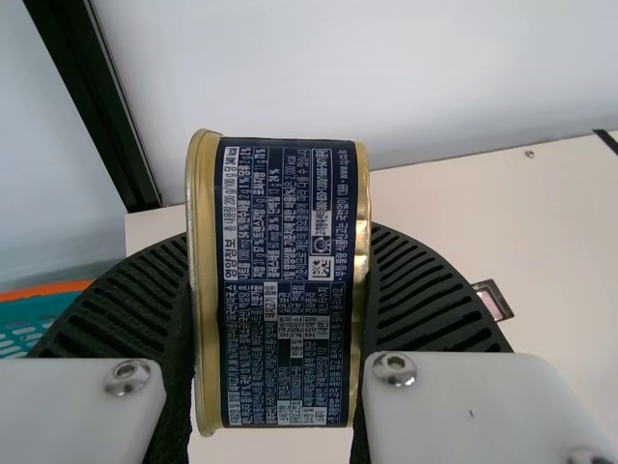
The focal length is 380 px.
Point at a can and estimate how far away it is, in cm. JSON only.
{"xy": [285, 280], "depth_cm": 10.0}
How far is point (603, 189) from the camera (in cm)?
57.2
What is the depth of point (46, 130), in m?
0.420
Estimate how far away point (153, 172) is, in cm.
49.4
